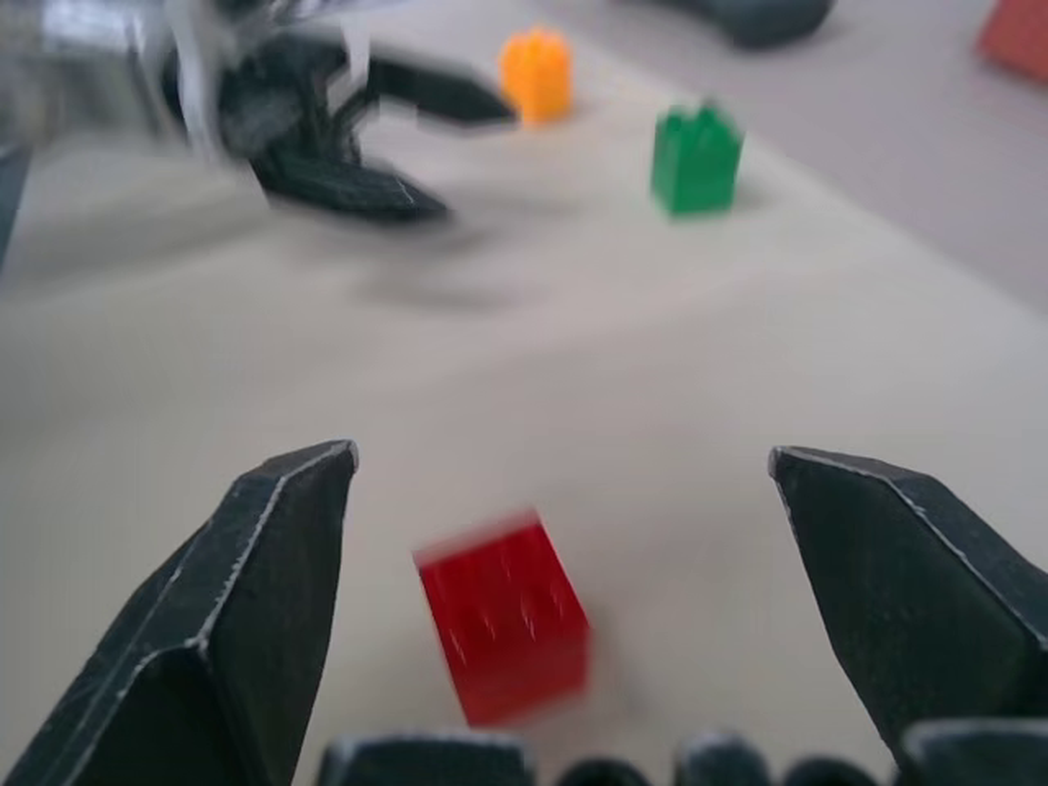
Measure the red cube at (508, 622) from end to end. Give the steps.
True size ≈ 4.4 cm
Edge pixels: (475, 535), (540, 705)
Apparent size = √((540 − 475)² + (705 − 535)²) = 182 px
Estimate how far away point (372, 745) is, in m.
0.050
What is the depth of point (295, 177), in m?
0.264
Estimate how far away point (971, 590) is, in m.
0.062
